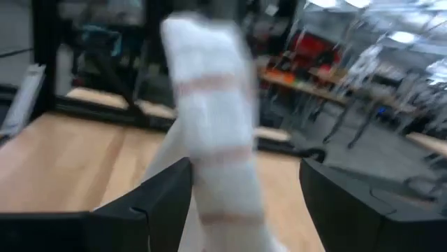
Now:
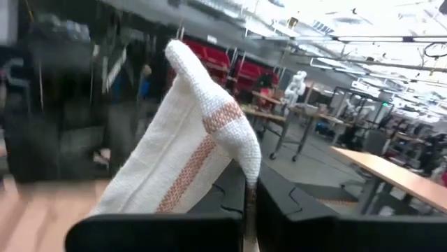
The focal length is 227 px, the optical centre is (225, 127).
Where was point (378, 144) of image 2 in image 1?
out of view
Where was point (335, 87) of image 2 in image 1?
[407, 70]
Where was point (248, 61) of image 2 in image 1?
[308, 36]
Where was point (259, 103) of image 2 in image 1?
[317, 82]
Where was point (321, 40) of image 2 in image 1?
[401, 11]
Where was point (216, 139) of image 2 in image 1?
moved
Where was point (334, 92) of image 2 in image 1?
[404, 76]
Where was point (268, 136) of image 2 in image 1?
[322, 118]
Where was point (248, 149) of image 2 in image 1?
moved
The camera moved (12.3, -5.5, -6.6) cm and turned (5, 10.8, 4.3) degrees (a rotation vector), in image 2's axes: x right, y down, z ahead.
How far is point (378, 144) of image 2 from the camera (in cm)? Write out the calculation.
Match in image 1: out of view, so can't triangulate
Estimated depth: about 354.1 cm
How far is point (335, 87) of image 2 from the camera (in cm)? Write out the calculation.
Match in image 1: (407, 70)
Lens distortion: small
Corrected for the turn = (407, 70) rotated by (-5, -10.8, -4.3) degrees = (340, 86)
Shift in x = 340 - 335 = 5 px, too small to triangulate
Estimated depth: about 537.2 cm
